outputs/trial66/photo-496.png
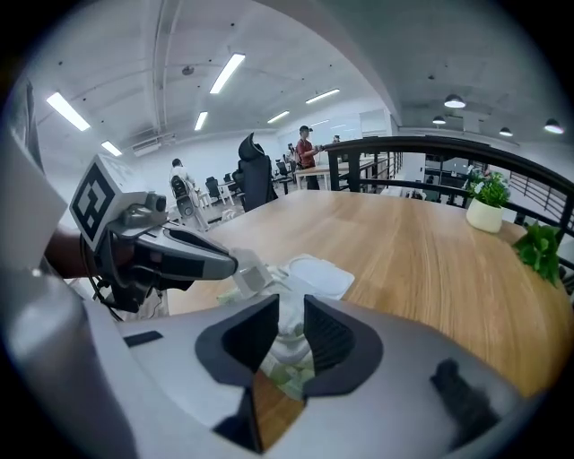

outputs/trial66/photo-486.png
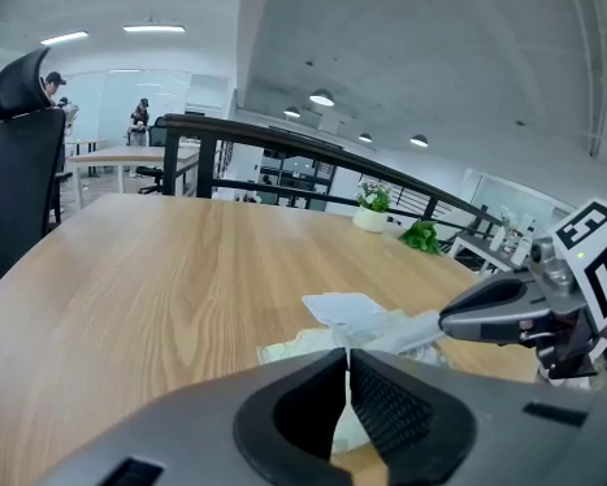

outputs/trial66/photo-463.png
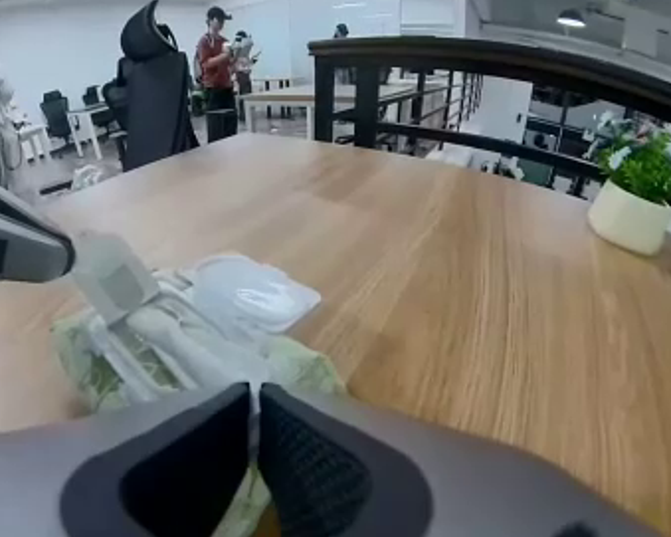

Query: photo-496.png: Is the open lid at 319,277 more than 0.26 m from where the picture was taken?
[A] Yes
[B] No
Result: B
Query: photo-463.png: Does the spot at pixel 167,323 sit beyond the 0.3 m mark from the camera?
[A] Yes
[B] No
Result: B
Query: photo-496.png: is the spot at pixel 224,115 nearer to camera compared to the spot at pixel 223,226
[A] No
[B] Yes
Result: A
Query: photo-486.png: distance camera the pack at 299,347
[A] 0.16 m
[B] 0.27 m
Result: A
